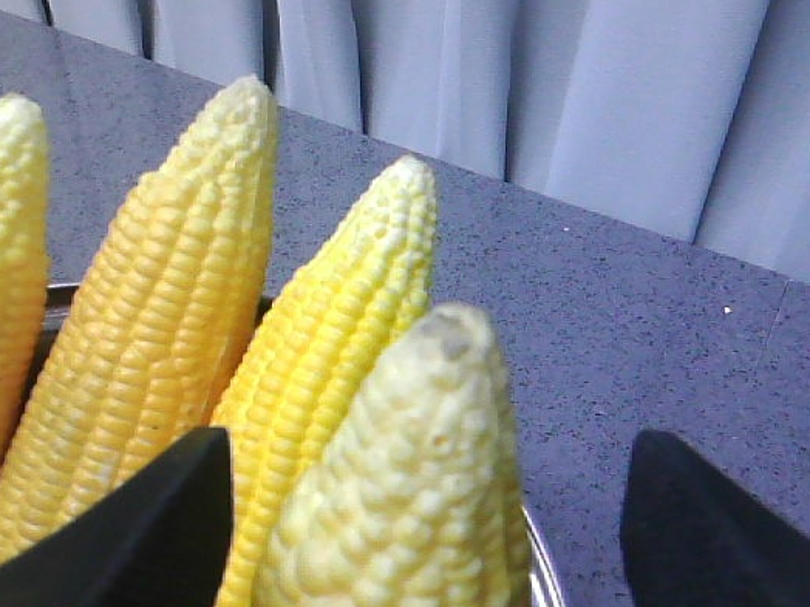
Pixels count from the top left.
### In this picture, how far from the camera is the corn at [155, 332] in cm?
17.9 centimetres

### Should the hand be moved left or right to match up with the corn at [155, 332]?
Left

